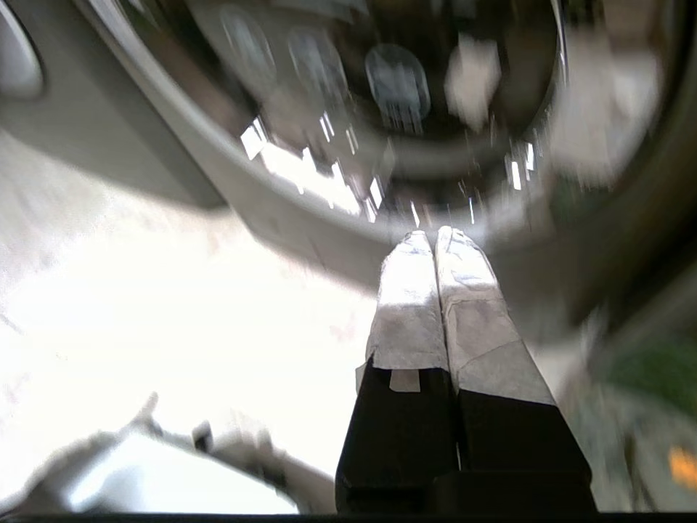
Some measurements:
farther from camera (the spot at pixel [642, 261] vs the spot at pixel [277, 314]) - The spot at pixel [277, 314].
estimated 3D distance, the spot at pixel [342, 257] to the spot at pixel [664, 302] - 504 millimetres.
farther of the spot at pixel [664, 302] and the spot at pixel [342, 257] - The spot at pixel [342, 257].
depth of the spot at pixel [425, 44] - 346 millimetres.
distance from camera to the spot at pixel [591, 190] - 387 millimetres.
the spot at pixel [486, 354] z-depth - 81 millimetres.
